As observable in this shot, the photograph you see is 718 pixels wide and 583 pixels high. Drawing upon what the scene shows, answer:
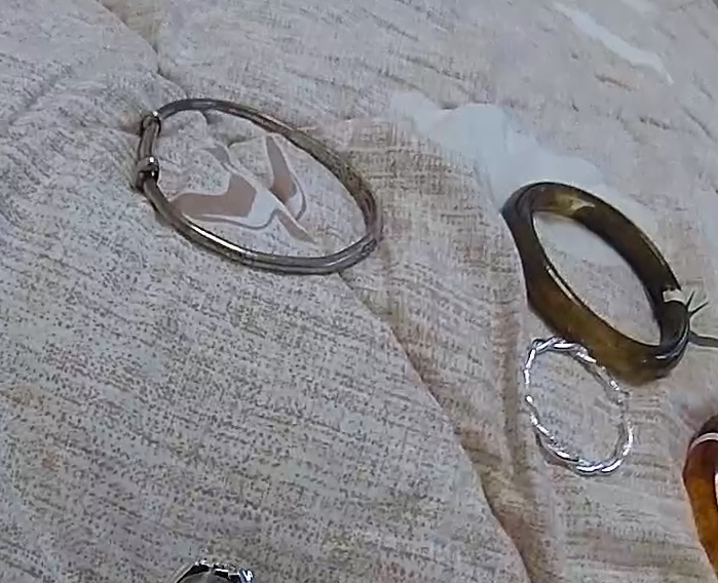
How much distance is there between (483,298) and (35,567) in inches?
5.04

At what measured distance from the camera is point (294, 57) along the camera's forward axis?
0.215 m

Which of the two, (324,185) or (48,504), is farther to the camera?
(324,185)

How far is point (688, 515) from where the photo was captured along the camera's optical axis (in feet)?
0.518

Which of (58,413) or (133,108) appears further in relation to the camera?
(133,108)

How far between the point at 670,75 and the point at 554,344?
1.493 ft

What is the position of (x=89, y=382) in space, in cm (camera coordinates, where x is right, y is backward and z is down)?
(-5.1, -11.2, 1.6)

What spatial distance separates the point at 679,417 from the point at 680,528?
38 mm

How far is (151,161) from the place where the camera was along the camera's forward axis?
0.488 ft

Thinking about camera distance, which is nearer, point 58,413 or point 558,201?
point 58,413

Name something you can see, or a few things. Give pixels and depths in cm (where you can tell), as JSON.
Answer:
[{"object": "amber bangle", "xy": [711, 525]}, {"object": "thin metal bangle", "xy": [252, 260]}, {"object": "dark brown bangle", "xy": [541, 282]}, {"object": "twisted silver hoop", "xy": [582, 466]}, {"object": "bed quilt", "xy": [27, 416], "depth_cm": 10.4}]

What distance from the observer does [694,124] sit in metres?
0.418

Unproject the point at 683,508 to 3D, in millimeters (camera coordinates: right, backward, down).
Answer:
(97, -158, 54)

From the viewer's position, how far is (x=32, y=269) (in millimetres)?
119

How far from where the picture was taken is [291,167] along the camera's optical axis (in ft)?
0.576

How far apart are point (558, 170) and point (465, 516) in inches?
5.93

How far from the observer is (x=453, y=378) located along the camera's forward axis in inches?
5.87

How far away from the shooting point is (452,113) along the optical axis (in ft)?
0.750
